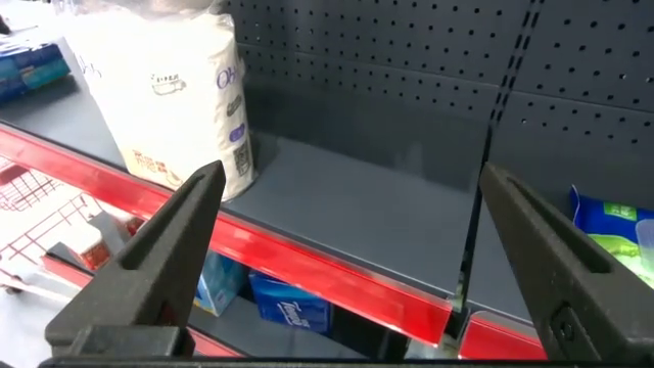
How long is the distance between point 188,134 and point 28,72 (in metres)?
0.439

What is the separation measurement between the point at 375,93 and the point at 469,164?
19.1cm

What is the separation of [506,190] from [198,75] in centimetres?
24.2

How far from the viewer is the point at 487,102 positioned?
1.523 ft

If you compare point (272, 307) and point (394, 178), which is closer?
point (394, 178)

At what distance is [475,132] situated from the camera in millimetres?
459

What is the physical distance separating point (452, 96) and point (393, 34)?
12.1 centimetres

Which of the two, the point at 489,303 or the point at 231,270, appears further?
the point at 231,270

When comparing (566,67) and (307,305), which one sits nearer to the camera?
(566,67)

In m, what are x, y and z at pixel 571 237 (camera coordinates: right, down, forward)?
(0.063, 0.014, 0.085)

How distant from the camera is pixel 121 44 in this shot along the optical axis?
10.84 inches

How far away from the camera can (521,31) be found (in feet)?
1.332

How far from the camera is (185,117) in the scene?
0.978 ft

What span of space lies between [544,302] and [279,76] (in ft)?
1.802

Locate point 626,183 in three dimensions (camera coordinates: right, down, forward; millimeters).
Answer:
(344, 0, 378)

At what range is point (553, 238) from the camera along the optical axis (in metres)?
0.085

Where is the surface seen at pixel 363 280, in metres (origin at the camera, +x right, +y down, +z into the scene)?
(0.033, 0.088, 0.300)

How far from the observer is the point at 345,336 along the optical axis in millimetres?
594

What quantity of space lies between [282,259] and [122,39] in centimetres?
23.9

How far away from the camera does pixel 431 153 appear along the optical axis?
41.9 cm

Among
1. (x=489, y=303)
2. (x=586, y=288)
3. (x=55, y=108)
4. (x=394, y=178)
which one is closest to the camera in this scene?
(x=586, y=288)

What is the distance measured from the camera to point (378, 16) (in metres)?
0.456

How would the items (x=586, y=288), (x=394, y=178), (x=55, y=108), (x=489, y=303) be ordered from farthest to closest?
1. (x=55, y=108)
2. (x=394, y=178)
3. (x=489, y=303)
4. (x=586, y=288)
